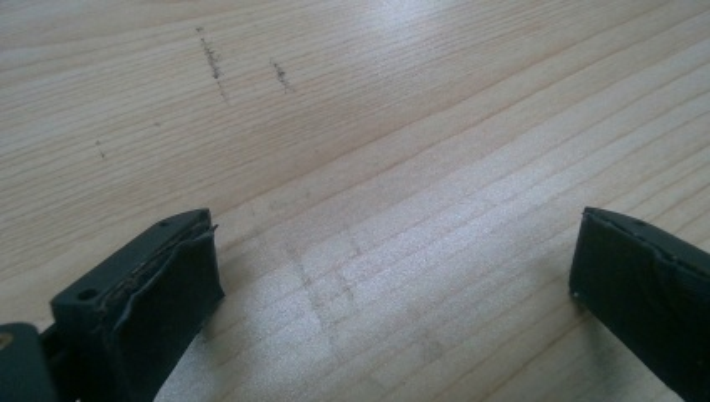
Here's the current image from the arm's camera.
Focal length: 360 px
Ranking the point at (633, 325) and the point at (245, 250) by distance from the camera, which comes out farther? Answer in a sentence.
Depth comparison of the point at (633, 325) and the point at (245, 250): the farther is the point at (245, 250).

Could you estimate how far the point at (72, 141) is from the camera in m? Answer in a sentence.
The estimated depth of the point at (72, 141) from the camera is 0.120 m.

Distance, the point at (231, 298) to the point at (133, 67) in m? Answer in a sentence.
The point at (231, 298) and the point at (133, 67) sit about 0.098 m from each other.

Out of the point at (133, 67) and the point at (231, 298), which one is the farther away? Answer in a sentence.
Measured from the camera, the farther of the point at (133, 67) and the point at (231, 298) is the point at (133, 67).

Is the point at (494, 139) more remote from the camera than the point at (578, 379)? Yes or no?
yes

Measure the straight-line distance from the point at (245, 250) to the point at (494, 139). Give it in m. Answer in a sentence.
In the real scene, the point at (245, 250) and the point at (494, 139) are separated by 0.086 m, point to point.

